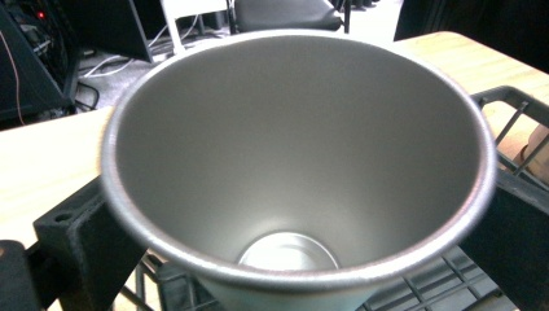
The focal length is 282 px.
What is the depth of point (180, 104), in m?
0.085
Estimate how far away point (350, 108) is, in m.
0.101
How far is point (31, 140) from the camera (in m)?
0.308
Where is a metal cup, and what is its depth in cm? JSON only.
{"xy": [298, 161], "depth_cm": 10.8}
